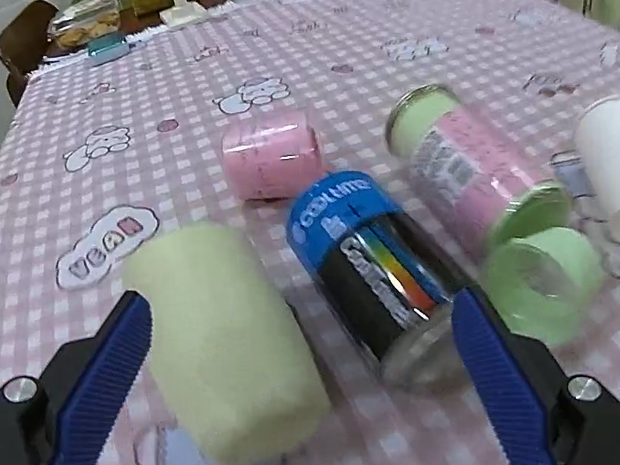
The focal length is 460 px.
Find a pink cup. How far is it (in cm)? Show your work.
Location: (268, 154)
Endpoints: (224, 170), (318, 145)
Apparent span = √((318 − 224)² + (170 − 145)²) = 97 px
Real span ≈ 6.9 cm
Depth = focal length × real span / apparent span = 460 × 6.9 / 97 = 32.7 cm
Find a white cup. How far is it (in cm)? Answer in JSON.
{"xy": [616, 143], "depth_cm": 25.5}
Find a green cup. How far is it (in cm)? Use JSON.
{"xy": [542, 281], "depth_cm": 20.2}
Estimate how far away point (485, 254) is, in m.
0.234
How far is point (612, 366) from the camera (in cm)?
19.5
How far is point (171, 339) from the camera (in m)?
0.183
